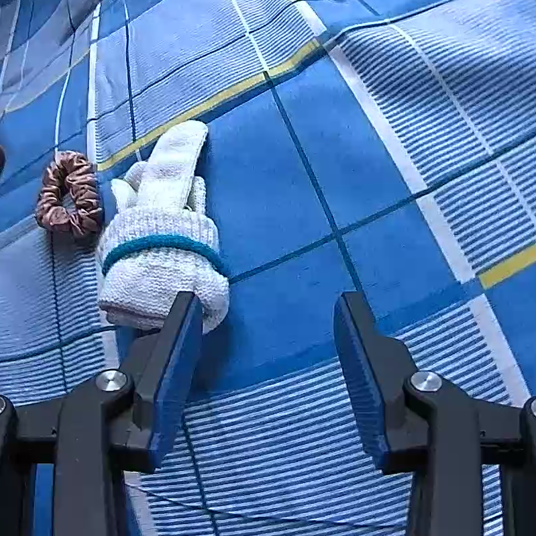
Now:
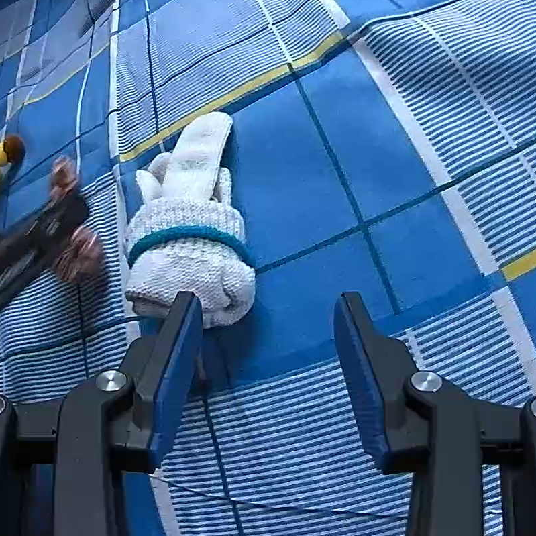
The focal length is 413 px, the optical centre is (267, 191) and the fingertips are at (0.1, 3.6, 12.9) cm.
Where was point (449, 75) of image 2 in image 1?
[425, 82]
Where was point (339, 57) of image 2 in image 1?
[315, 65]
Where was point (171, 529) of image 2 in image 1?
out of view
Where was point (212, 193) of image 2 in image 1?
[186, 202]
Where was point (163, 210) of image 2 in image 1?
[137, 219]
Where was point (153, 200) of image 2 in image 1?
[127, 209]
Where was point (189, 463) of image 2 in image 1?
[166, 473]
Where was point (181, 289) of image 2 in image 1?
[158, 296]
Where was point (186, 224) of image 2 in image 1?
[158, 233]
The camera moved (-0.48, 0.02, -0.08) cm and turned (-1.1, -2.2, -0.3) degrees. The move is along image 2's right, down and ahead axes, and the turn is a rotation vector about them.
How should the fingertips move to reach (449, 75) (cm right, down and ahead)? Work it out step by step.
Same point in image 1: (425, 82)
Lens distortion: too large to triangulate
Depth by eye ~ 18.8 cm
Right of the camera ~ 9.2 cm
Down from the camera ~ -5.9 cm
From the fingertips = (right, down, depth) - fingertips = (9.2, -5.9, 18.8) - (0.1, 3.6, 12.9) = (9.1, -9.5, 5.9) cm
Would the fingertips close on that exact spot? no
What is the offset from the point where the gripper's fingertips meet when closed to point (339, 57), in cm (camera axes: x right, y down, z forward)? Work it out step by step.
Same point in image 1: (315, 65)
Lens distortion: small
Without the rotation = (315, 65) rotated by (1.1, 2.2, 0.3) degrees = (332, 56)
Shift in x = 332 - 339 = -7 px, too small to triangulate
Depth by eye ~ 22.3 cm
Right of the camera ~ 4.1 cm
Down from the camera ~ -7.6 cm
From the fingertips = (right, down, depth) - fingertips = (4.1, -7.6, 22.3) - (0.1, 3.6, 12.9) = (4.0, -11.2, 9.4) cm
Would the fingertips close on that exact spot? no
